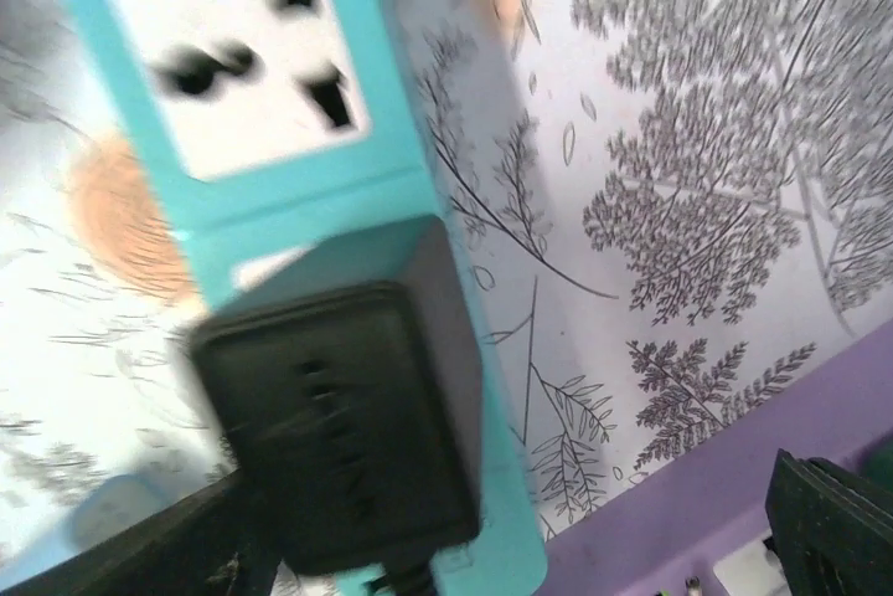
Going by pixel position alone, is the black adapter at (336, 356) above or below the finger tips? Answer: above
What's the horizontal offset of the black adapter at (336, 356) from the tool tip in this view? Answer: left: 21 millimeters
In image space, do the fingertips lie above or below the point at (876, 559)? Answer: above
